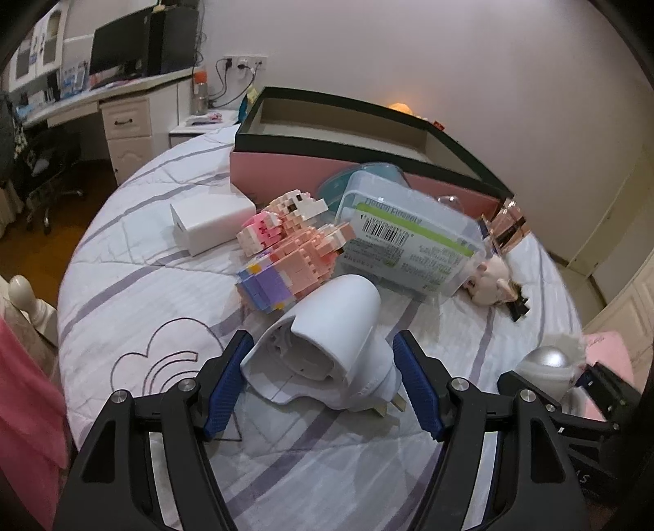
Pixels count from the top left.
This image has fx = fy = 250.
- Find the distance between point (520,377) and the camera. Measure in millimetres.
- About 109 millimetres.
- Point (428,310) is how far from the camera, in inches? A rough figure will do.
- About 6 inches.
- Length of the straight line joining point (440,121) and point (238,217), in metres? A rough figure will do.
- About 1.53 metres.
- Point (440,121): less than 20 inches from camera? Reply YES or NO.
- NO.
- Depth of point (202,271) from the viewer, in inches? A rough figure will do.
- About 5 inches.
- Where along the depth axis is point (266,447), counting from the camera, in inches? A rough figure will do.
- About 3 inches.
